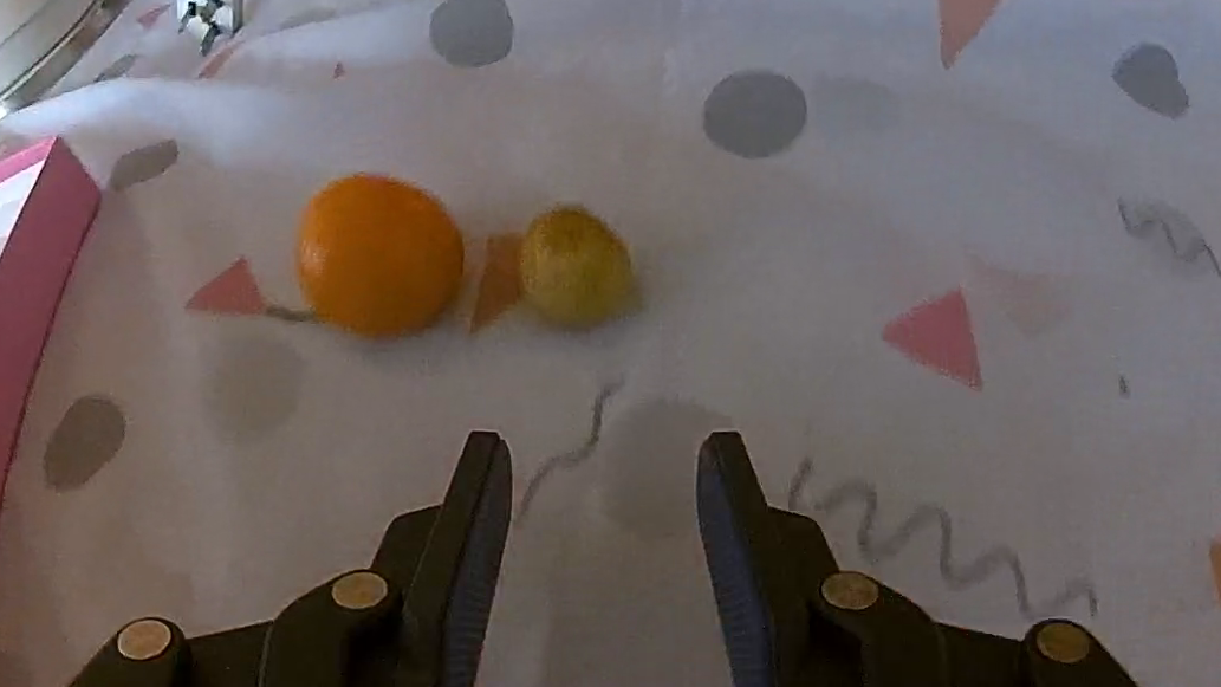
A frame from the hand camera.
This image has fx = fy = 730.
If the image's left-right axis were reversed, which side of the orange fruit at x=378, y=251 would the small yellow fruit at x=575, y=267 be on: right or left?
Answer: left
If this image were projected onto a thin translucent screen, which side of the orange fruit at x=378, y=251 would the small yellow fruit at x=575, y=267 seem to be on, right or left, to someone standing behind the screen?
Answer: left
